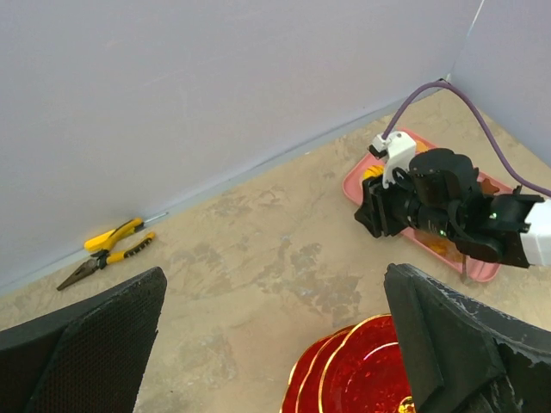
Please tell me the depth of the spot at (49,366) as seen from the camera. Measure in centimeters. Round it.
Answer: About 8 centimeters
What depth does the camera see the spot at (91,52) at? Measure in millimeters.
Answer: About 444 millimeters
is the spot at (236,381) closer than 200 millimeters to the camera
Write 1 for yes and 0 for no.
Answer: 0
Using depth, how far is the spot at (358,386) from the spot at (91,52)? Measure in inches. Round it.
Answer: About 18 inches
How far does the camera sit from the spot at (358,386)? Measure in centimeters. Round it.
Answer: About 30 centimeters
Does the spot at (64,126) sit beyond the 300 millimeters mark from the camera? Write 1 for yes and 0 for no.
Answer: 1
